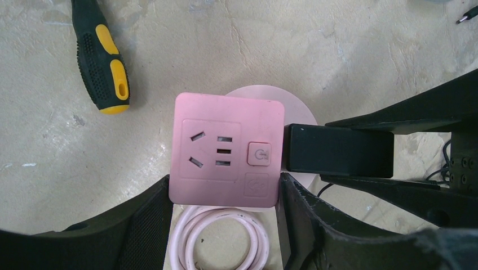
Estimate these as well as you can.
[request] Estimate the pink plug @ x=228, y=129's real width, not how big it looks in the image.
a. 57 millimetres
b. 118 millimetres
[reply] a. 57 millimetres
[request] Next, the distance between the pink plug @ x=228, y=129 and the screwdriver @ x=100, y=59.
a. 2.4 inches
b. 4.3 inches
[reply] b. 4.3 inches
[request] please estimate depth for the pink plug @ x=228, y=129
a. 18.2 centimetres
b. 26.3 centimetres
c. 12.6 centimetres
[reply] c. 12.6 centimetres
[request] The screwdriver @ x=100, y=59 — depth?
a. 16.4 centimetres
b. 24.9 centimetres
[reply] a. 16.4 centimetres
